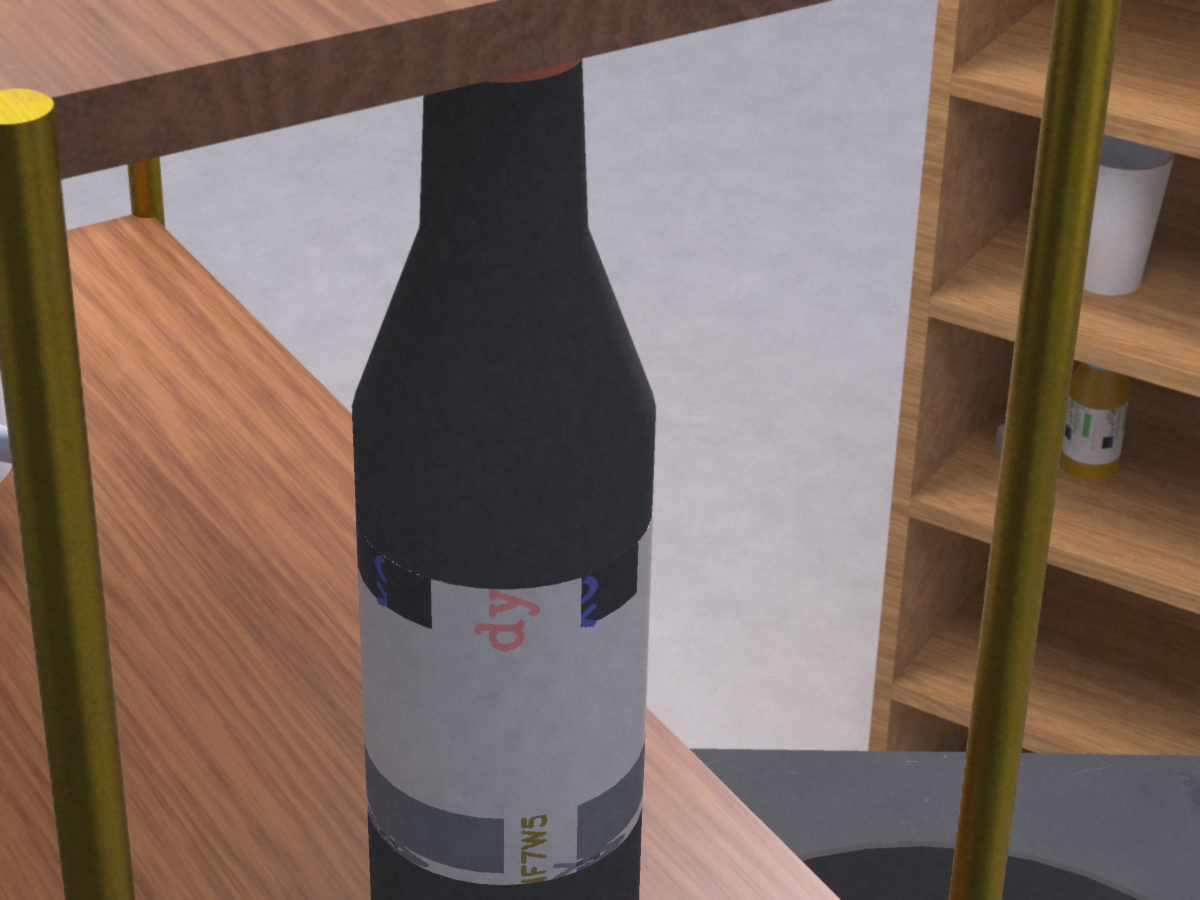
> Of the spot at (400, 19) and the spot at (946, 871), which is a longer way from the camera?
[1] the spot at (946, 871)
[2] the spot at (400, 19)
1
> Estimate depth: the spot at (87, 724).
[1] 390 millimetres
[2] 598 millimetres
[3] 254 millimetres
1
> From this vantage point, how far off is the spot at (1023, 898)?
[1] 949 millimetres
[2] 547 millimetres
[3] 315 millimetres
1
> Give me the depth of the spot at (919, 747).
[1] 2173 millimetres
[2] 6886 millimetres
[3] 3869 millimetres
[4] 12257 millimetres
1
